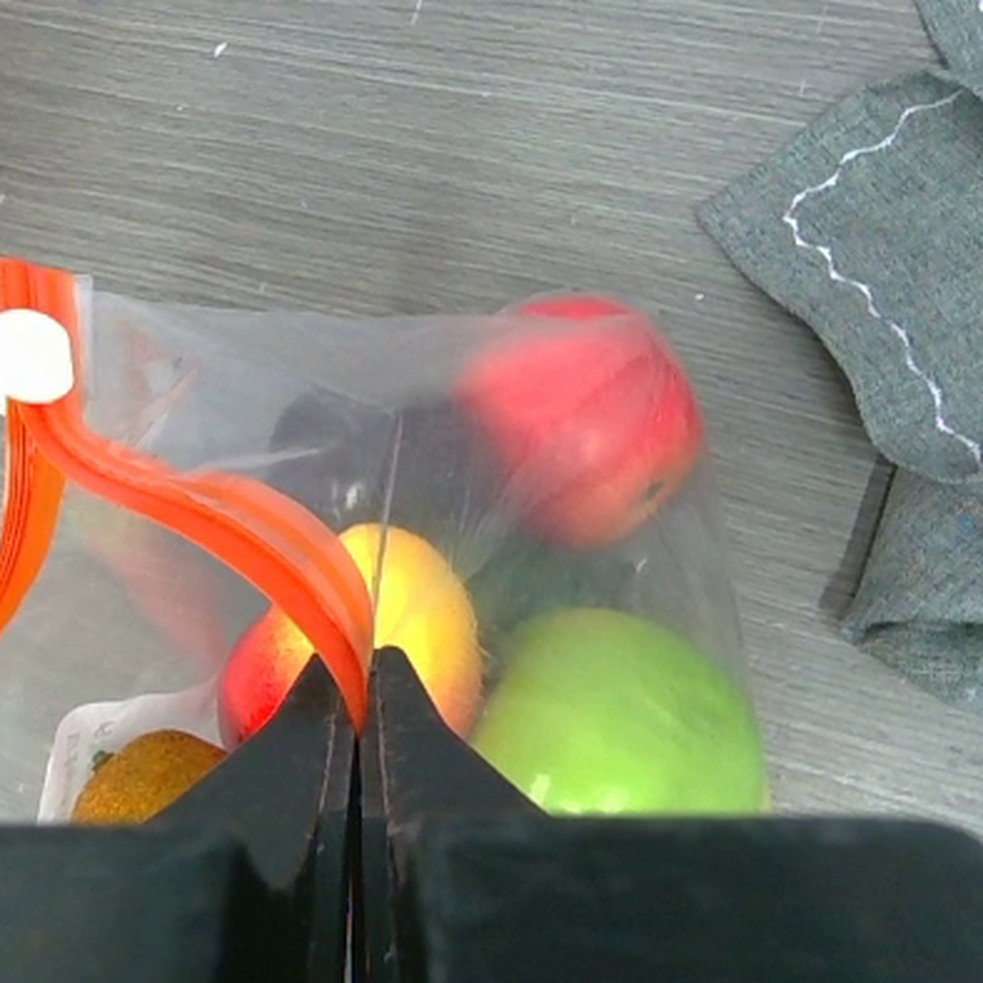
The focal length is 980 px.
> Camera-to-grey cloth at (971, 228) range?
about 319 mm
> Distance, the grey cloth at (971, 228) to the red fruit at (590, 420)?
about 137 mm
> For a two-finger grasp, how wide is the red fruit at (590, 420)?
about 71 mm
